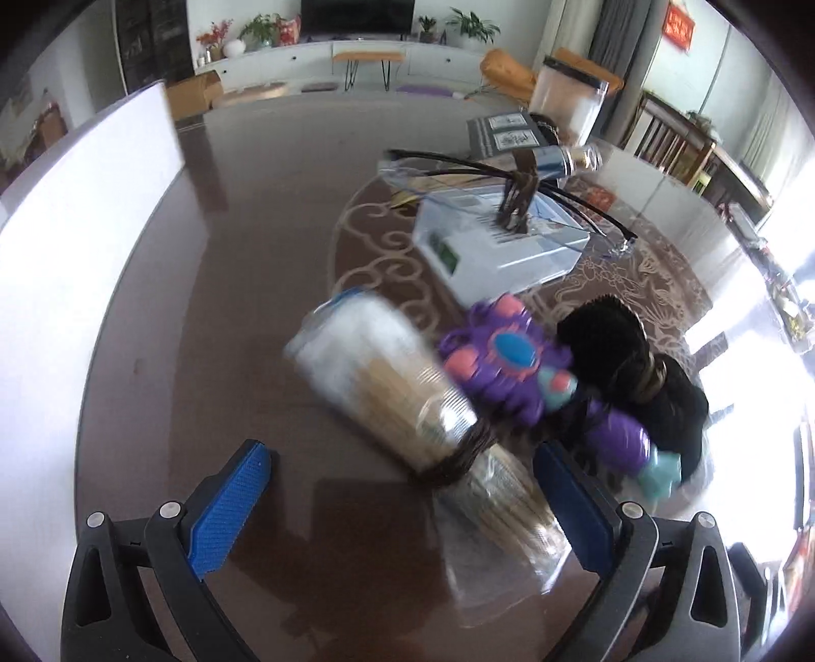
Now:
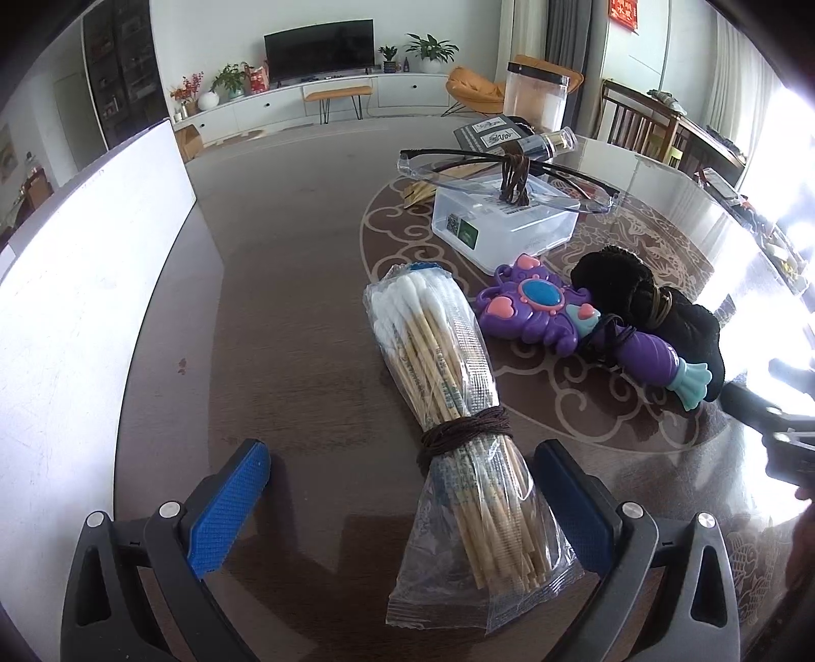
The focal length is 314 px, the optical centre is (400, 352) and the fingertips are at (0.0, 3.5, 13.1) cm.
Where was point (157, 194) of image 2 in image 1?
[139, 164]
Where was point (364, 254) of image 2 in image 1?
[333, 261]
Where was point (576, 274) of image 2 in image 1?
[563, 327]
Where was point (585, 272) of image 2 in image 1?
[574, 328]
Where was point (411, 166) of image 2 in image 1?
[398, 168]
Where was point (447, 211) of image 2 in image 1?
[431, 226]
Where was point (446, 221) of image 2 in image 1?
[429, 236]
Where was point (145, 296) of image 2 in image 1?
[114, 279]
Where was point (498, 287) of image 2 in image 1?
[469, 331]
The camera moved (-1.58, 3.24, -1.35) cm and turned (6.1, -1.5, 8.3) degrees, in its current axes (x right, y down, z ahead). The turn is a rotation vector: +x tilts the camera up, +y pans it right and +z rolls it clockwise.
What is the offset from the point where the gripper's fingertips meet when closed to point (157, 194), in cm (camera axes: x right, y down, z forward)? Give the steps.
In image 1: (139, 164)
Lens distortion: large, but it has little effect on this depth
With the camera's turn undone = (139, 164) rotated by (-6.1, 1.5, -8.3) degrees = (144, 246)
Parallax in y = 246 − 194 = 52 px
Pixels from centre = 246 − 352 = -106 px
Depth = (focal length × move down − pixels from centre × move ahead) / parallax = (314 × 3.24 − (-106) × (-1.35)) / 52 = (1017.36 − 143.1) / 52 = 874.26 / 52 = 16.8 cm
Right of the camera ≈ -19.2 cm
Down from the camera ≈ -12.5 cm
Offset = (right, down, depth) − fingertips = (-19.2, -12.5, 16.8) − (0.0, 3.5, 13.1) = (-19.2, -16.0, 3.7) cm
Between the fingers? no
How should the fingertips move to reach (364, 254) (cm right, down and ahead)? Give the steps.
In image 1: (333, 261)
Lens distortion: small
With the camera's turn undone = (333, 261) rotated by (-6.1, 1.5, -8.3) degrees = (333, 306)
Parallax in y = 306 − 254 = 52 px
Pixels from centre = 306 − 352 = -46 px
Depth = (focal length × move down − pixels from centre × move ahead) / parallax = (314 × 3.24 − (-46) × (-1.35)) / 52 = (1017.36 − 62.1) / 52 = 955.26 / 52 = 18.4 cm
Right of the camera ≈ -2.2 cm
Down from the camera ≈ -6.0 cm
Offset = (right, down, depth) − fingertips = (-2.2, -6.0, 18.4) − (0.0, 3.5, 13.1) = (-2.2, -9.5, 5.3) cm
Between the fingers? no
